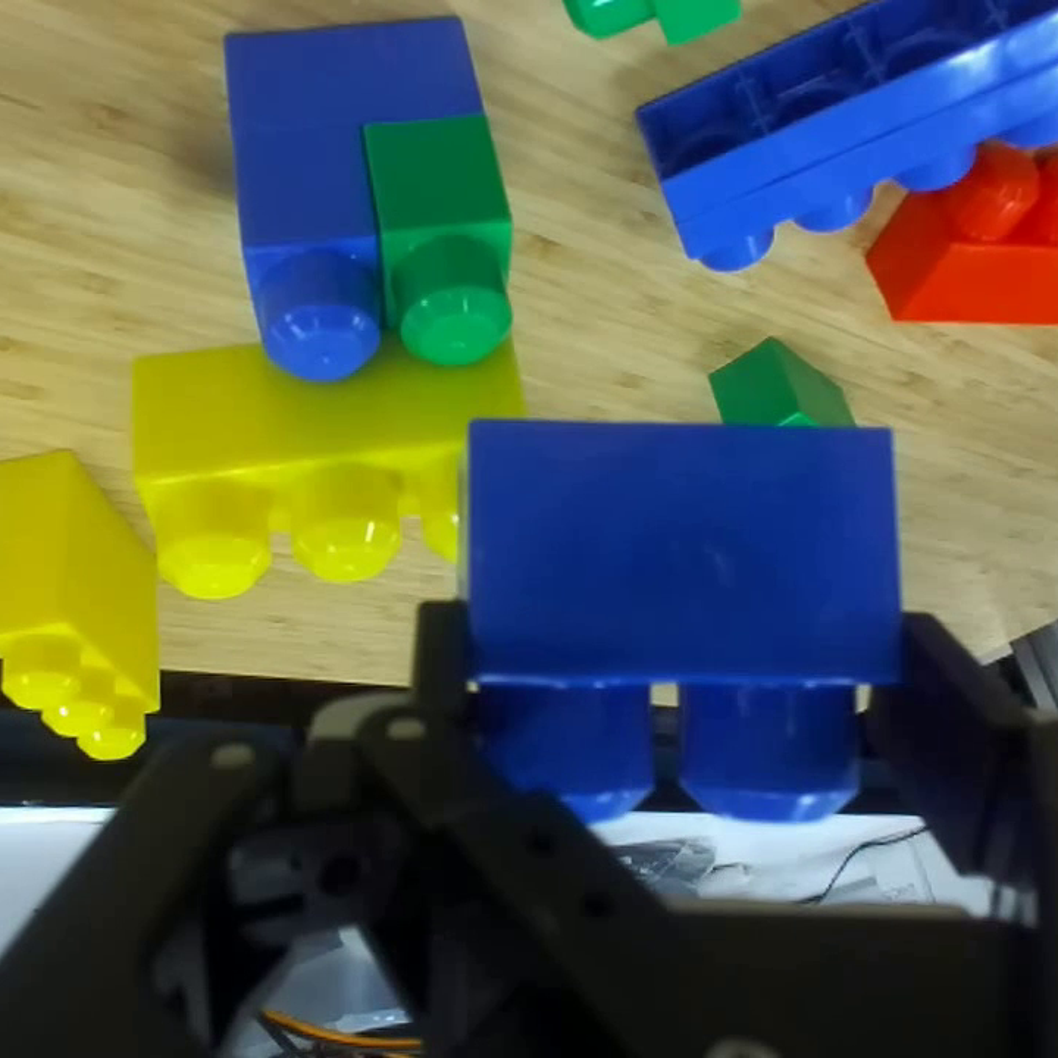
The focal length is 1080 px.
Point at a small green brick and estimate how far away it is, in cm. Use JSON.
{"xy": [775, 391], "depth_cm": 42.2}
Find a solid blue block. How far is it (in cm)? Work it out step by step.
Position in the image: (676, 545)
Edge pixels: (466, 552), (897, 552)
Span in the image = 897 - 466 = 431 px
Physical span ~ 6.2 cm
Distance from the camera = focal length * physical span / span in the image = 1080 * 6.2 / 431 = 15.5 cm
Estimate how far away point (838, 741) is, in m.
0.156
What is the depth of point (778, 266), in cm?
39.3
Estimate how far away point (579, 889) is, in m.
0.089
